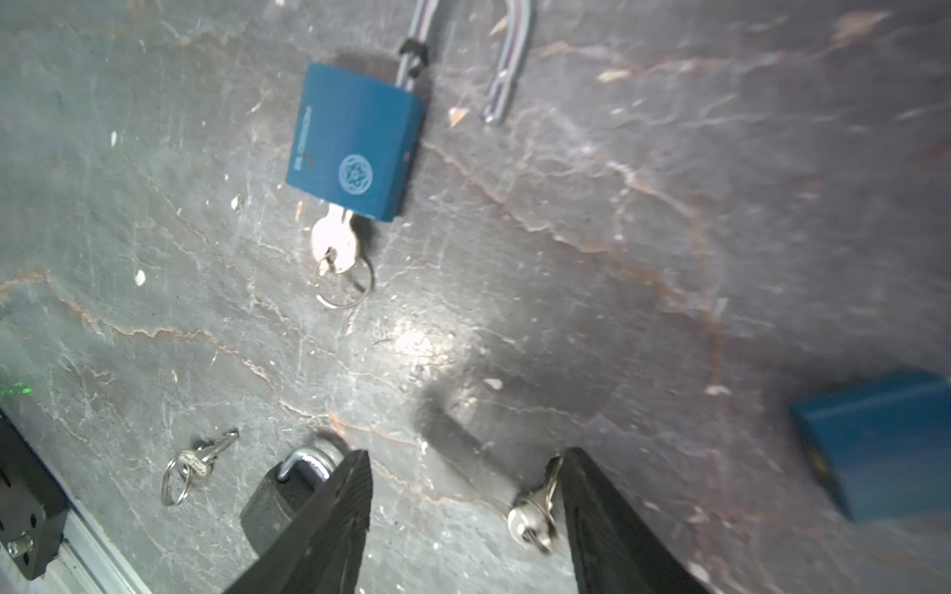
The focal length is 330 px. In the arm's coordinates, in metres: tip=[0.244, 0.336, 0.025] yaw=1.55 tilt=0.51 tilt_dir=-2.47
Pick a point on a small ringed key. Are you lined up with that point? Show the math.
Small ringed key: at (533, 514)
Spot straight below the gripper: (478, 447)
Gap right in the image ≈ 0.018 m
Gap up in the image ≈ -0.018 m
Image right, in the arm's axes = (cos(yaw), sin(yaw)) = (cos(1.55), sin(1.55)) = (0.021, 1.000)
Image up, in the arm's axes = (-sin(yaw), cos(yaw)) = (-1.000, 0.021)
Move = gap right × image right + gap up × image up = 0.018 × (0.021, 1.000) + (-0.018) × (-1.000, 0.021) = (0.018, 0.018) m
New position = tip + move = (0.244, 0.336) + (0.018, 0.018) = (0.262, 0.354) m
Length of the move = √(0.018² + 0.018²) = 0.025 m
Lined up (within 0.02 m)? 0.025 ≥ 0.02, so no
